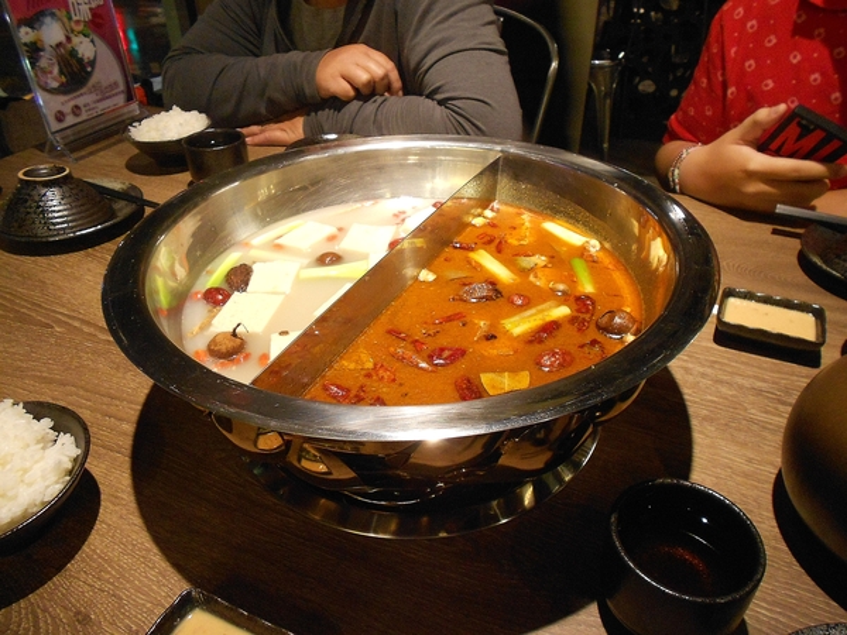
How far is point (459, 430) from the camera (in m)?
0.393
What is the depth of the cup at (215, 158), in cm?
85.3
